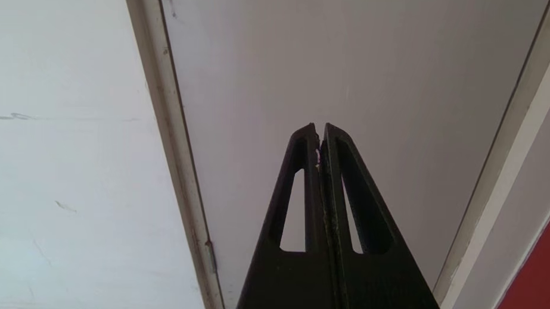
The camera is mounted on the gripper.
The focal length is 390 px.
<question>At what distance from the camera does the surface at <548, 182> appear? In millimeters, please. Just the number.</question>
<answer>609</answer>
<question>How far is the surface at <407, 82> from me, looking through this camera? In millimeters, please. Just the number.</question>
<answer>565</answer>
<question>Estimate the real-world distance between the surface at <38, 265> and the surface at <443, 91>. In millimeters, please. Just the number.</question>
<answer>936</answer>
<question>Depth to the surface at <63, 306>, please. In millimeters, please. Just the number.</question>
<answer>1022</answer>
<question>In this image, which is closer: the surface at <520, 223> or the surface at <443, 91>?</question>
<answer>surface at <443, 91></answer>
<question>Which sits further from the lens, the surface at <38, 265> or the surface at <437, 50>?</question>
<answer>surface at <38, 265></answer>
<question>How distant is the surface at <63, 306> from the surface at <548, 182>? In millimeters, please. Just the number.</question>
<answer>1137</answer>
